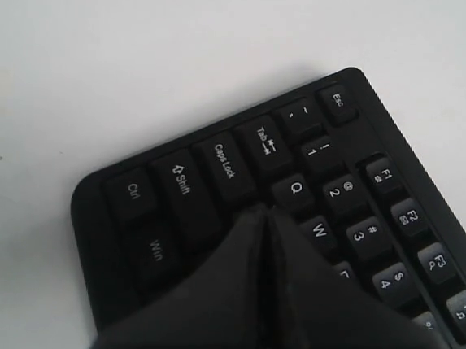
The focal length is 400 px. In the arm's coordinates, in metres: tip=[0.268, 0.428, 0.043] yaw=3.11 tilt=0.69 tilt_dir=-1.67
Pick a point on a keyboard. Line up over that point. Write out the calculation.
Keyboard: pixel (204, 169)
Spot straight below the gripper: (253, 265)
Error right in the picture ~ -0.021 m
Error up in the picture ~ 0.036 m
Picture right, in the arm's axes = (cos(yaw), sin(yaw)) = (cos(3.11), sin(3.11)) = (-1.000, 0.032)
Picture up, in the arm's axes = (-sin(yaw), cos(yaw)) = (-0.032, -1.000)
Move = error right * picture right + error up * picture up = -0.021 * (-1.000, 0.032) + 0.036 * (-0.032, -1.000) = (0.020, -0.037) m
Goal = tip + move = (0.268, 0.428) + (0.020, -0.037) = (0.288, 0.391) m
Length of the move = sqrt(0.020**2 + (-0.037)**2) = 0.042 m
Already lined up (within 0.02 m)? 0.042 >= 0.02, so no
